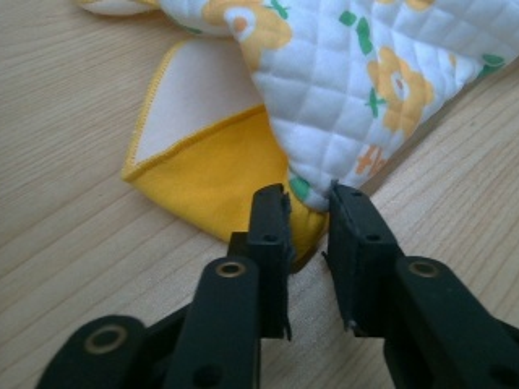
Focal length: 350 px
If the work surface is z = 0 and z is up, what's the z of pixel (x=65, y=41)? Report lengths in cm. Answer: 0.0 centimeters
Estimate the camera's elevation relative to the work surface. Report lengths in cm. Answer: 11.0 centimeters
